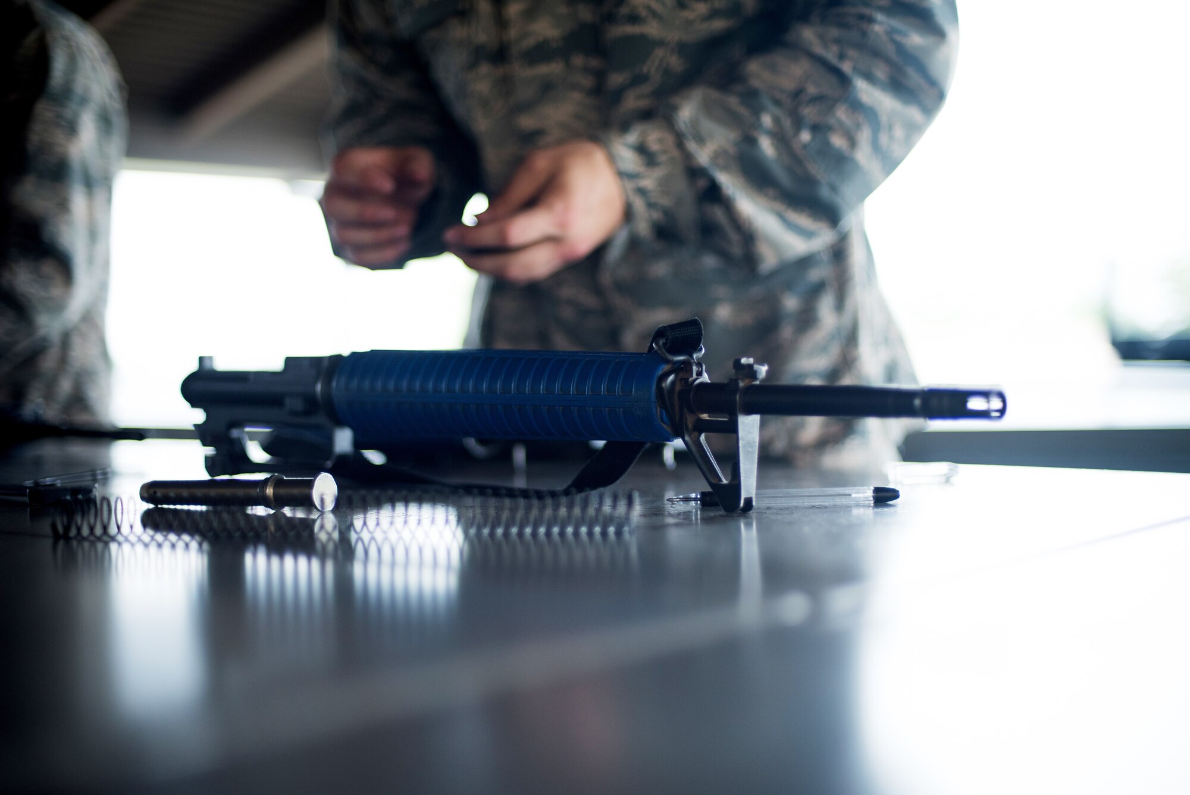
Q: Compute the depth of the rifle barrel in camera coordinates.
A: I'd estimate 66.7 cm.
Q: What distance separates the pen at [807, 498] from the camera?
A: Maybe 80.0 cm.
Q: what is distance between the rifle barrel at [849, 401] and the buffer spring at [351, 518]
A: I'd say 29.9 cm.
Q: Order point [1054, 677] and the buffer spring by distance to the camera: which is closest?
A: Point [1054, 677] is the nearer one.
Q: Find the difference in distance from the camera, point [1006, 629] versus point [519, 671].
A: Point [1006, 629] is farther by 10.8 cm.
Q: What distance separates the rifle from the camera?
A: Looks like 82.8 cm.
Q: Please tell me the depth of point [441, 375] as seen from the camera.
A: About 86.4 cm from the camera.
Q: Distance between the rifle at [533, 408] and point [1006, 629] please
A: It comes to 37.1 cm.
